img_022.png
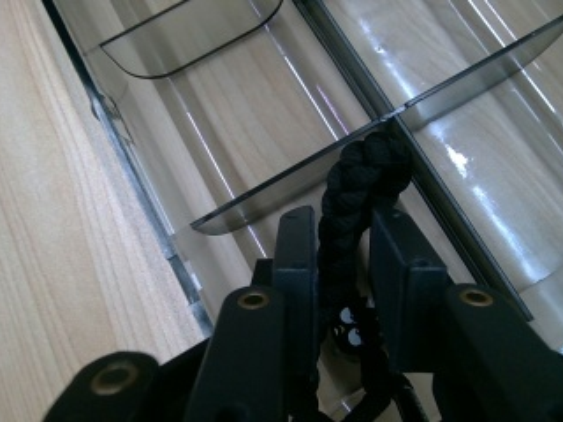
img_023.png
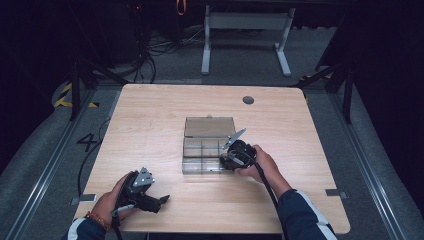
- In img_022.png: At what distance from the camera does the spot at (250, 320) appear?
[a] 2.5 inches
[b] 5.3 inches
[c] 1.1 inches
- a
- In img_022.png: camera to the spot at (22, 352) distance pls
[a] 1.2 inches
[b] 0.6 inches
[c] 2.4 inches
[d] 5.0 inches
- d
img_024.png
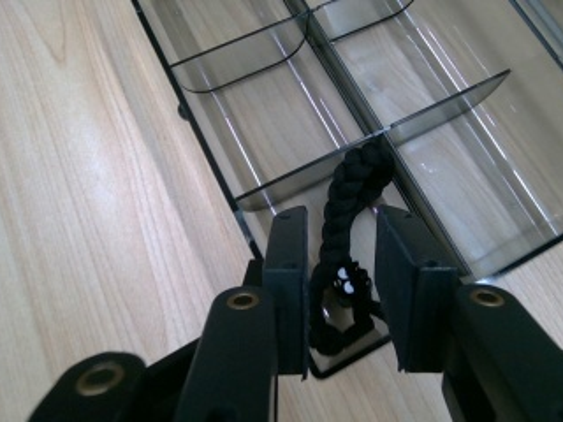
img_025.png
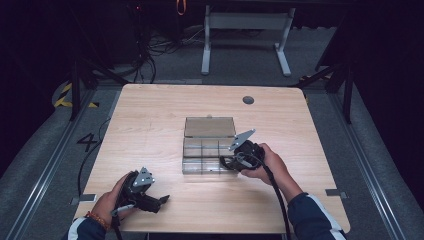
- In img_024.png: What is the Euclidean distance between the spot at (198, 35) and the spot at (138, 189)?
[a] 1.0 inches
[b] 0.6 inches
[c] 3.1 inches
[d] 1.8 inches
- c
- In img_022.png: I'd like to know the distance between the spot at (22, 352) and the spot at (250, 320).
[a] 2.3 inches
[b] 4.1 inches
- b
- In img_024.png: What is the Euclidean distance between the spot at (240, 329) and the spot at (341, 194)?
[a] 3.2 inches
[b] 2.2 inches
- a
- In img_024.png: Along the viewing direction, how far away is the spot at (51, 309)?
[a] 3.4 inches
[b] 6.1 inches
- b
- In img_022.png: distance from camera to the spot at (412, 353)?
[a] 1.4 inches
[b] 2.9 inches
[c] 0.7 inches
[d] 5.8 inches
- b
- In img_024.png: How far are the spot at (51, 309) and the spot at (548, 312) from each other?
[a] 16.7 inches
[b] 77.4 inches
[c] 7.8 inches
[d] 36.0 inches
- c
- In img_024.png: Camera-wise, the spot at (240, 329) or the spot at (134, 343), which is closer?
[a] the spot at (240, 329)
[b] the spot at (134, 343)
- a
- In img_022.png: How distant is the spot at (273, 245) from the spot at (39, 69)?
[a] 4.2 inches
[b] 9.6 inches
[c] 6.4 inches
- a
